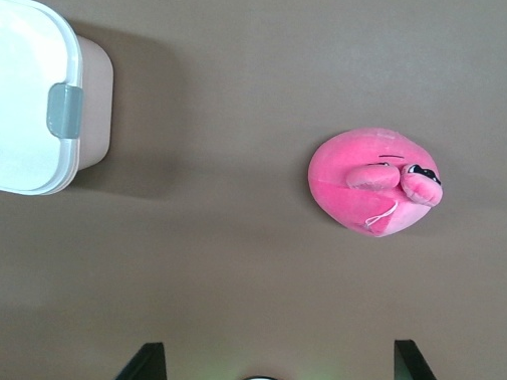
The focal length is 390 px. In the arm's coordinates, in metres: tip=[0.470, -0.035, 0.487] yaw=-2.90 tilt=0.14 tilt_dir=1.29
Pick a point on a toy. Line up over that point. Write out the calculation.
Toy: at (368, 180)
Going straight down, the gripper lands at: (314, 182)
Error right in the picture ≈ 0.067 m
Error up in the picture ≈ 0.021 m
Picture right, in the arm's axes = (cos(yaw), sin(yaw)) = (cos(-2.90), sin(-2.90)) = (-0.971, -0.239)
Picture up, in the arm's axes = (-sin(yaw), cos(yaw)) = (0.239, -0.971)
Move = error right · picture right + error up · picture up = 0.067 · (-0.971, -0.239) + 0.021 · (0.239, -0.971) = (-0.060, -0.036) m
Target = tip + move = (0.470, -0.035) + (-0.060, -0.036) = (0.410, -0.071) m
Length of the move = √((-0.060)² + (-0.036)²) = 0.070 m
Lined up already (within 0.02 m)? 0.070 ≥ 0.02, so no
